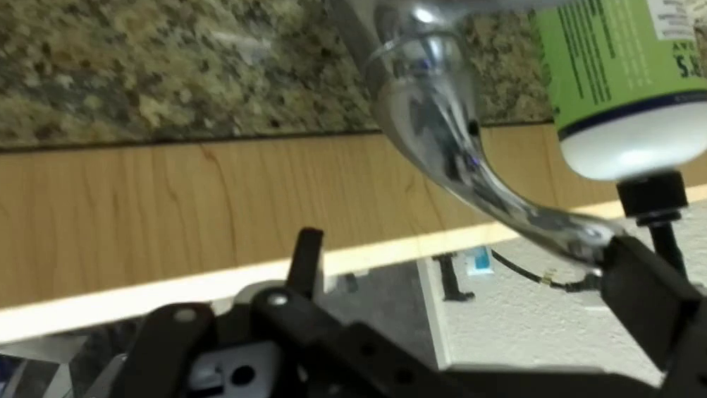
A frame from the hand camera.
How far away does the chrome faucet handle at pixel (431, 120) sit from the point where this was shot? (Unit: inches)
~7.6 in.
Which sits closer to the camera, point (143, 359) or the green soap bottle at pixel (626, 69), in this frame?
Point (143, 359).
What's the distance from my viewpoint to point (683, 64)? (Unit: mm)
~215 mm.
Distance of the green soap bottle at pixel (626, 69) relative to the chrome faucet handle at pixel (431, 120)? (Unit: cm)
~9.5 cm.
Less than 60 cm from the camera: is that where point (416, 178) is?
Yep.
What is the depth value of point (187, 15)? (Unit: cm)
~22.8 cm.
